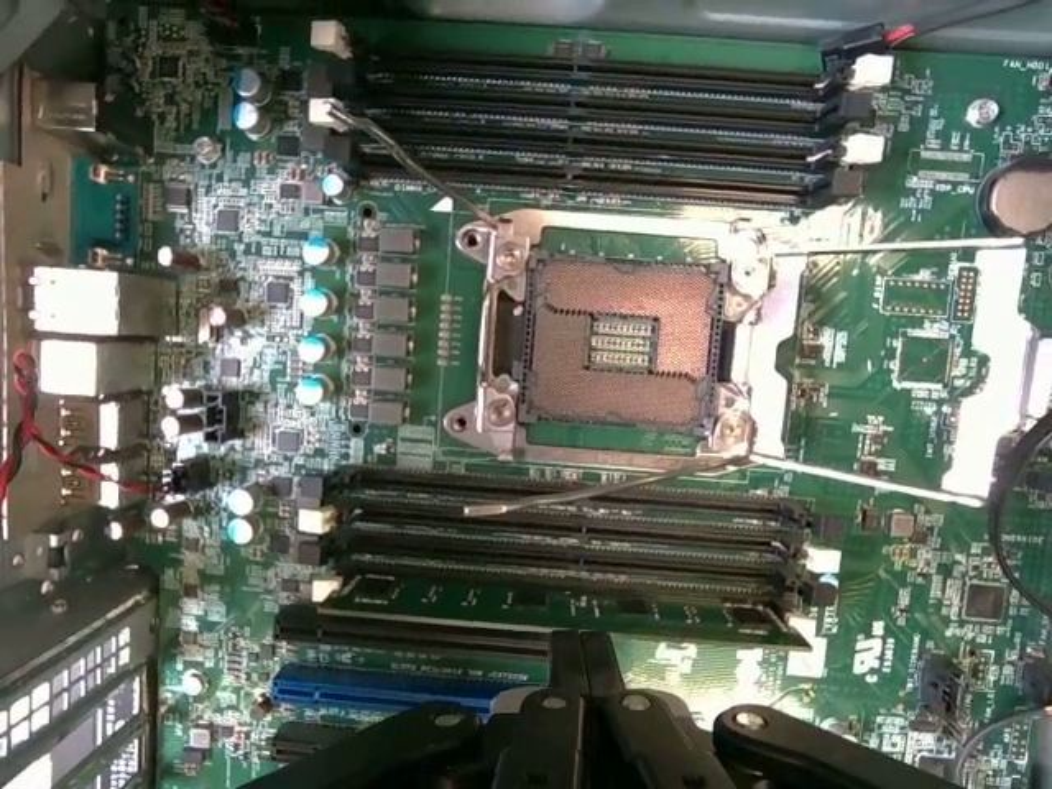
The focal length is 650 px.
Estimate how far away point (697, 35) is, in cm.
18.8
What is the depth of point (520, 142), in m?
0.190
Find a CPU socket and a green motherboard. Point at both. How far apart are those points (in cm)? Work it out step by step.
CPU socket: at (659, 346), depth ≈ 19.7 cm
Green motherboard: at (896, 349), depth ≈ 19.6 cm
Gap in the image plane ≈ 7.3 cm
Depth gap = 19.7 - 19.6 = 0.1 cm
Distance = √(gap in the image plane² + depth gap²) = √(7.3² + 0.1²) = 7.3 cm
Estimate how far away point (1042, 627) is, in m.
0.203
